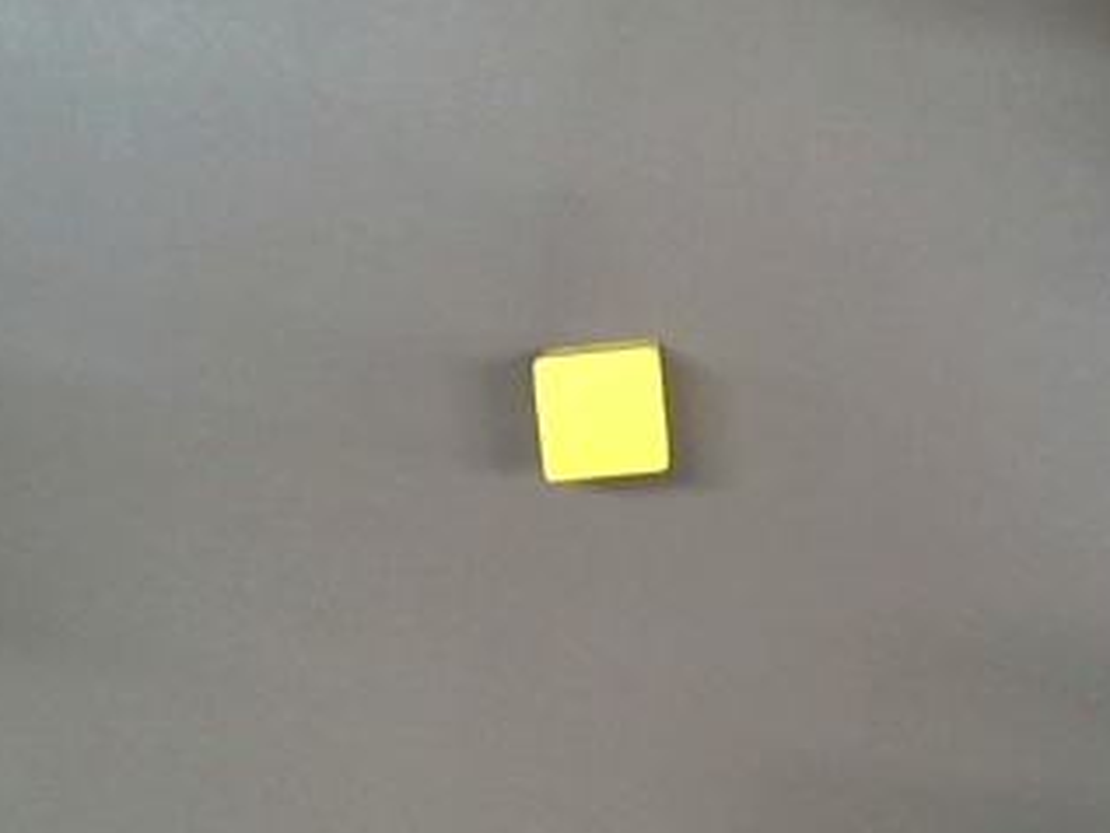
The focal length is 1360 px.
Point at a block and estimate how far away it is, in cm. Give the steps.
Location: (604, 425)
Edge pixels: (595, 343), (607, 476)
Span in the image = sqrt((607 - 595)^2 + (476 - 343)^2) = 134 px
Real span ≈ 5.3 cm
Depth = focal length * real span / span in the image = 1360 * 5.3 / 134 = 53.8 cm
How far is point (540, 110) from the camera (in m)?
0.564
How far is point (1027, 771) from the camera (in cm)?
60.5
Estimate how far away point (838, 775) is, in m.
0.606
